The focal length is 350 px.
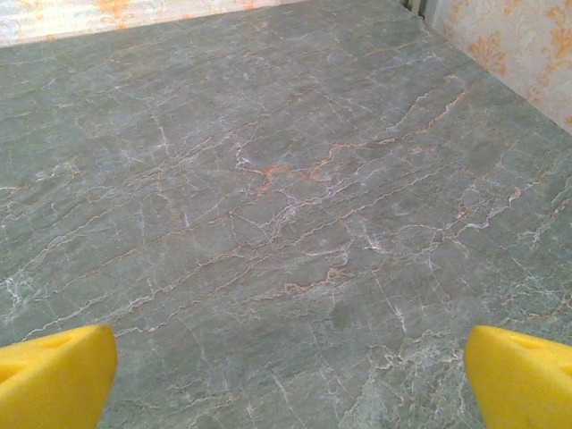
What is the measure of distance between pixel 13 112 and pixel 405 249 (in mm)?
314

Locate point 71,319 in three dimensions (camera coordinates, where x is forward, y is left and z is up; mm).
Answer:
(166, 104, -52)

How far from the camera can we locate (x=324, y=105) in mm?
270

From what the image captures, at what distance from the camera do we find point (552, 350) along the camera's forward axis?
0.076 m

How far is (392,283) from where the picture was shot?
0.173 m

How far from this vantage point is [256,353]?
0.504 ft

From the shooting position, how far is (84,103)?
0.283 m

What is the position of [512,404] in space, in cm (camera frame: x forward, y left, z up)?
(7.5, -4.8, -4.2)

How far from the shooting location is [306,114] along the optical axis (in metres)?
0.263

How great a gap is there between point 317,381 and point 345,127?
0.172 metres

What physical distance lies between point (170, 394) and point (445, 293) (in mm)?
133

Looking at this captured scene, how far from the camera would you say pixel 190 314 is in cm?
16.6

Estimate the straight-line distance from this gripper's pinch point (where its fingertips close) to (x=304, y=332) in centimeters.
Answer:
6.9

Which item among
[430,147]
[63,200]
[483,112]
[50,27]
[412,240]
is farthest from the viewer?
[50,27]

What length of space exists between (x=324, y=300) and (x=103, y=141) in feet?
0.644

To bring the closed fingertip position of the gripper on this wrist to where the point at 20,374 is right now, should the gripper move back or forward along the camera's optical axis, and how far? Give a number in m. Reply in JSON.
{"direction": "back", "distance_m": 0.026}

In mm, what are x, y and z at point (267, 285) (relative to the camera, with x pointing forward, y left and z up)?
(174, 11, -37)

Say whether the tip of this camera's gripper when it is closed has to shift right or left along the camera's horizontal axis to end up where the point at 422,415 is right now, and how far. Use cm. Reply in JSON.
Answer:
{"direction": "right", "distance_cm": 5.2}

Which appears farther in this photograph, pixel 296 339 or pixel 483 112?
pixel 483 112

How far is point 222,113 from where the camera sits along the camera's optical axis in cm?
26.8

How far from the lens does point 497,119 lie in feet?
0.830

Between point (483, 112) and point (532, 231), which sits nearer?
point (532, 231)

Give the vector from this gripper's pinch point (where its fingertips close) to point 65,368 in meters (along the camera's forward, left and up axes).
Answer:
(-0.019, 0.049, 0.001)

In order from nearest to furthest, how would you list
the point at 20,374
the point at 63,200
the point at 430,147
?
the point at 20,374, the point at 63,200, the point at 430,147

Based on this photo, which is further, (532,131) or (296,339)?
(532,131)

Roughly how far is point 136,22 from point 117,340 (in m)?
0.352

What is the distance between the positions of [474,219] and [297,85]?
17.4 centimetres
